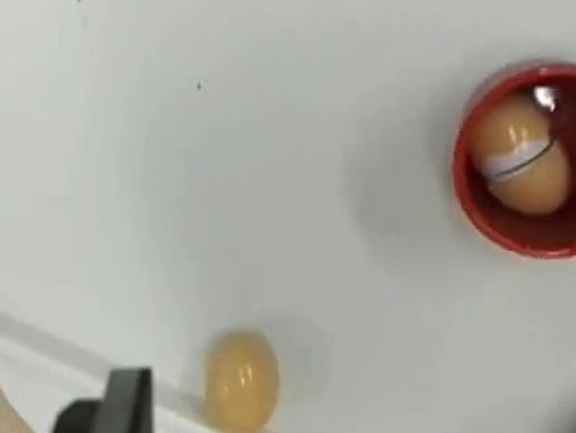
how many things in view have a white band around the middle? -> There is one with a white band.
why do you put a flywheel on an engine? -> It stores rotational energy and smooths out the engine's speed.
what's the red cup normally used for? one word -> Drinking
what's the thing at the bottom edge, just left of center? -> a plain tan egg
Depth reading at the point @ (3,120)? -> 58.9 centimetres.
what depth is the plain egg @ (241,384) at -> 56.4 centimetres.
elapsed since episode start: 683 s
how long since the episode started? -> 683 s
